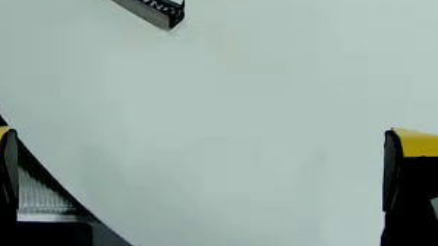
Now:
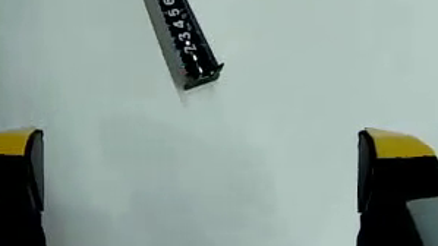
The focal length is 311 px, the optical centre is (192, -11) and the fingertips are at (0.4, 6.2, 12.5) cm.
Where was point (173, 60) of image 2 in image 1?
[152, 21]
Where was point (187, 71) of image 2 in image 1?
[167, 15]
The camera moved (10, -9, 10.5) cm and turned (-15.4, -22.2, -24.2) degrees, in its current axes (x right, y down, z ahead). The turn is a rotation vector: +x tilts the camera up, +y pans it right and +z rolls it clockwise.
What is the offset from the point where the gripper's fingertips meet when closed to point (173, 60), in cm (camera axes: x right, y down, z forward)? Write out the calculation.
In image 1: (152, 21)
Lens distortion: small
Without the rotation = (152, 21) rotated by (15.4, 22.2, 24.2) degrees = (280, -56)
Shift in y = -56 - 60 = -116 px
Pixels from centre = -56 - (-11) = -45 px
Depth = (focal length · move down - pixels from centre · move ahead) / shift = (311 · (-9) - (-45) · 10.5) / (-116) = (-2799 - (-472.5)) / (-116) = -2326.5 / (-116) = 20.1 cm
Right of the camera = (x - centre x) · depth / focal length = (173 - 192) · 20.1 / 311 = -1.2 cm
Down from the camera = (y - centre y) · depth / focal length = (60 - (-11)) · 20.1 / 311 = 4.6 cm
Offset = (right, down, depth) - fingertips = (-1.2, 4.6, 20.1) - (0.4, 6.2, 12.5) = (-1.6, -1.6, 7.6) cm
Between the fingers? no
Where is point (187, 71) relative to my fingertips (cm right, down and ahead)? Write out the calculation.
In image 1: (167, 15)
Lens distortion: small
Without the rotation = (167, 15) rotated by (15.4, 22.2, 24.2) degrees = (298, -55)
Shift in y = -55 - 71 = -126 px
Pixels from centre = -55 - (-11) = -44 px
Depth = (focal length · move down - pixels from centre · move ahead) / shift = (311 · (-9) - (-44) · 10.5) / (-126) = (-2799 - (-462)) / (-126) = -2337 / (-126) = 18.5 cm
Right of the camera = (x - centre x) · depth / focal length = (187 - 192) · 18.5 / 311 = -0.3 cm
Down from the camera = (y - centre y) · depth / focal length = (71 - (-11)) · 18.5 / 311 = 4.9 cm
Offset = (right, down, depth) - fingertips = (-0.3, 4.9, 18.5) - (0.4, 6.2, 12.5) = (-0.7, -1.3, 6.0) cm
Between the fingers? no
